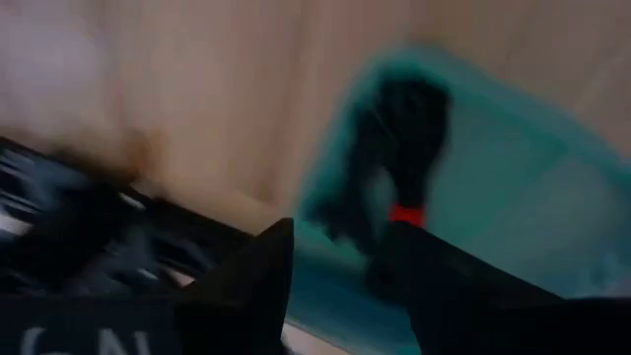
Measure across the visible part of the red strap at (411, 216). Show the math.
True span ≈ 2.3 cm
Edge pixels: (389, 215), (424, 217)
Apparent span = √((424 - 389)² + (217 - 215)²) = 35 px
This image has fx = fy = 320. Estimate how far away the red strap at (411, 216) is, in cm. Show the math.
Distance = focal length · true span / apparent span = 320 · 2.3 / 35 = 21.0 cm
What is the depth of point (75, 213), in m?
0.269
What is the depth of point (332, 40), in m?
0.172
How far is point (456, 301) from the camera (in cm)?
6.6
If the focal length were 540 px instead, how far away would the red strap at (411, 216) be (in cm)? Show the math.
Distance = focal length · true span / apparent span = 540 · 2.3 / 35 = 35.5 cm
